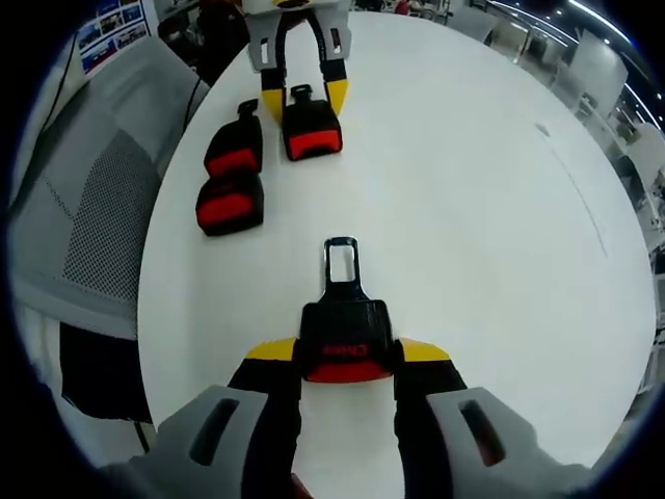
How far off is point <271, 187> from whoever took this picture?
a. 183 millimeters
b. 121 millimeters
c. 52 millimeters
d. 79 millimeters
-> a
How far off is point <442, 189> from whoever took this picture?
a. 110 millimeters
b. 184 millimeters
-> b
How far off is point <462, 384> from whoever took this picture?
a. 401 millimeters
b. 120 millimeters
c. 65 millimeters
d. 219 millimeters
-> c
